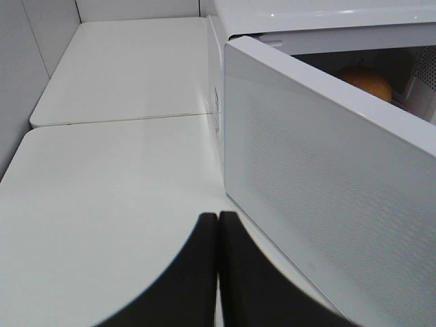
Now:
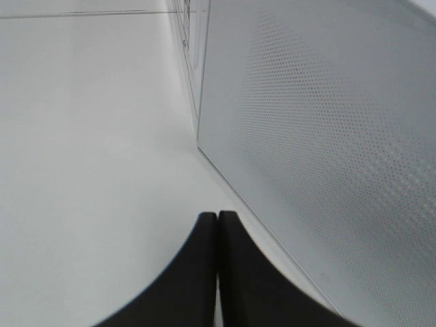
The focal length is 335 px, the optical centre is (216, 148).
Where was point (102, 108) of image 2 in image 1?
[161, 171]
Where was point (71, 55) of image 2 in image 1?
[141, 141]
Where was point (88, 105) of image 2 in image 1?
[151, 170]
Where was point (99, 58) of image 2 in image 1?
[159, 142]
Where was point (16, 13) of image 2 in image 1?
[107, 118]
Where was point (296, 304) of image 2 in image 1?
on the gripper
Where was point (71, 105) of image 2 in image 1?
[141, 170]
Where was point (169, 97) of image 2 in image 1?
[206, 164]
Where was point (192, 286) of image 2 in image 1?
on the gripper
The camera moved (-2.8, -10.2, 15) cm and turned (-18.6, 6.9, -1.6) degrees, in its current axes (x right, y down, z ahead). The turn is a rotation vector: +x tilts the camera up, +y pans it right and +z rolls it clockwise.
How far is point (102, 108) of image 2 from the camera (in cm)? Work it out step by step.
In image 1: (161, 171)
Lens distortion: small
Without the rotation = (161, 171) rotated by (18.6, -6.9, 1.6) degrees = (117, 57)
Parallax in y = 57 − 108 = -51 px
Pixels from centre = 57 − 148 = -91 px
Depth = (focal length × move down − pixels from centre × move ahead) / parallax = (335 × (-10.2) − (-91) × 15) / (-51) = (-3417 − (-1365)) / (-51) = -2052 / (-51) = 40.2 cm
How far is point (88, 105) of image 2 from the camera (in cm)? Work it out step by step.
In image 1: (151, 170)
Lens distortion: small
Without the rotation = (151, 170) rotated by (18.6, -6.9, 1.6) degrees = (106, 55)
Parallax in y = 55 − 105 = -50 px
Pixels from centre = 55 − 148 = -93 px
Depth = (focal length × move down − pixels from centre × move ahead) / parallax = (335 × (-10.2) − (-93) × 15) / (-50) = (-3417 − (-1395)) / (-50) = -2022 / (-50) = 40.4 cm
